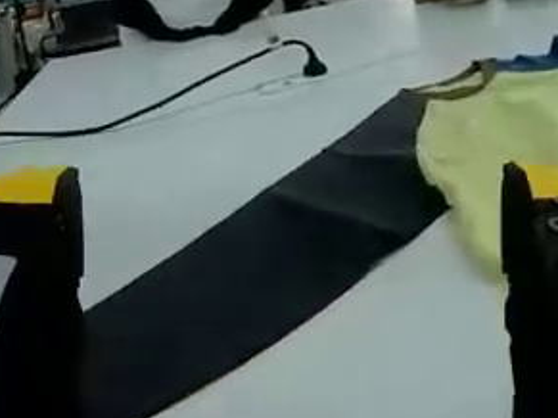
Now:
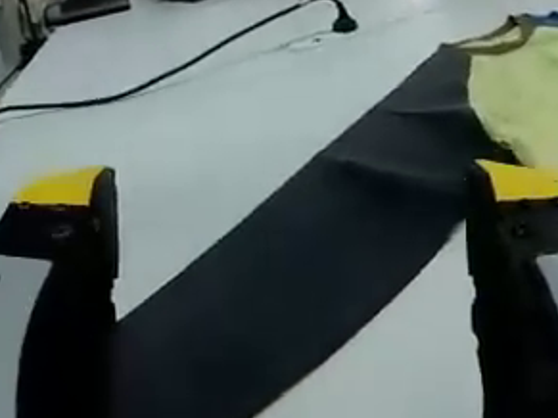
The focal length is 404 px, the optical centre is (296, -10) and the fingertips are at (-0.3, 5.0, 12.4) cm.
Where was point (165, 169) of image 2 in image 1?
[133, 195]
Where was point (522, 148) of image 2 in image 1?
[453, 192]
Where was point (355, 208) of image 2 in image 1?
[294, 241]
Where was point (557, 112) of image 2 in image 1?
[500, 156]
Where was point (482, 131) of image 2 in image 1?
[420, 175]
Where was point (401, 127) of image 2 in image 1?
[347, 168]
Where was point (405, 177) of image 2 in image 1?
[341, 215]
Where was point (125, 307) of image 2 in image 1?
[88, 305]
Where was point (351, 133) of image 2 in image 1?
[300, 172]
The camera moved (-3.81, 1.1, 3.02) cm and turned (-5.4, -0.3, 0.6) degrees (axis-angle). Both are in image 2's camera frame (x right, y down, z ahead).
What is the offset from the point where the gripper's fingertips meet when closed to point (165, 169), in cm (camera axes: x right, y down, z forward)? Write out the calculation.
Match in image 1: (133, 195)
Lens distortion: too large to triangulate
Depth ≈ 30.0 cm
Right of the camera ≈ -10.8 cm
Down from the camera ≈ 14.9 cm
Offset = (right, down, depth) − fingertips = (-10.8, 14.9, 30.0) − (-0.3, 5.0, 12.4) = (-10.5, 9.9, 17.6) cm
Between the fingers? no
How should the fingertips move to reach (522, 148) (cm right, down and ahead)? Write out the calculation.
Match in image 1: (453, 192)
Lens distortion: too large to triangulate
Depth ≈ 22.6 cm
Right of the camera ≈ 15.3 cm
Down from the camera ≈ 10.6 cm
Offset = (right, down, depth) − fingertips = (15.3, 10.6, 22.6) − (-0.3, 5.0, 12.4) = (15.6, 5.6, 10.2) cm
Between the fingers? no
